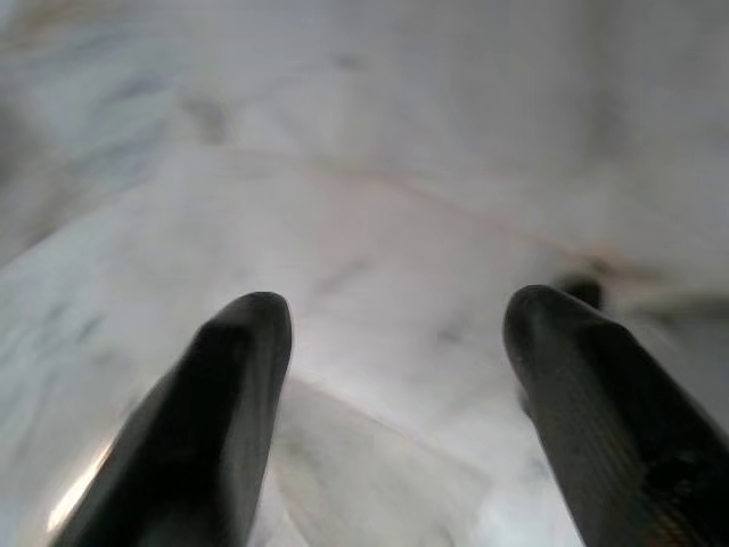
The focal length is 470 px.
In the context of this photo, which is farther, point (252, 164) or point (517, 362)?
point (252, 164)

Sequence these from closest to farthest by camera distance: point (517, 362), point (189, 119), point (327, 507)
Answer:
point (517, 362)
point (327, 507)
point (189, 119)

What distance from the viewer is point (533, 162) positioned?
0.821 metres

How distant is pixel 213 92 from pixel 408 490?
769 millimetres

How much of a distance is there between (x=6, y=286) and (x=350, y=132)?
0.775 meters

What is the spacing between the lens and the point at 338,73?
0.835 meters

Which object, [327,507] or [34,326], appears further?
[34,326]

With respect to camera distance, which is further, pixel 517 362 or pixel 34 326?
pixel 34 326

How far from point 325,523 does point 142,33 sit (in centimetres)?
92.7

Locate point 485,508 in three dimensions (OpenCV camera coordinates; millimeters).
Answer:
(166, 332, 653)

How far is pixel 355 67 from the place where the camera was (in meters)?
0.834

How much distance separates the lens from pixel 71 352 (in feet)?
3.015

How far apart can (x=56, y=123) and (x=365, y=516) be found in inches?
37.87

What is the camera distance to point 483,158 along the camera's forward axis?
821 mm

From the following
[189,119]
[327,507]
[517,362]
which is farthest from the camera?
[189,119]

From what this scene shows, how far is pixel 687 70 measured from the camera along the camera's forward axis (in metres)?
0.858

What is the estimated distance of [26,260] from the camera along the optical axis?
0.959 m

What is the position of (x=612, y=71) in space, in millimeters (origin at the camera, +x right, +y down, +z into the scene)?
(454, -379, 853)

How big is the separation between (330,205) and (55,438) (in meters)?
0.694

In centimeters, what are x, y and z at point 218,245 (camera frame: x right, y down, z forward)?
(-27.6, -5.3, 84.7)

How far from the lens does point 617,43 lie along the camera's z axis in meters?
0.858

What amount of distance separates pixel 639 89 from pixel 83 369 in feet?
3.933

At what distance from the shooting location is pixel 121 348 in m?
0.903
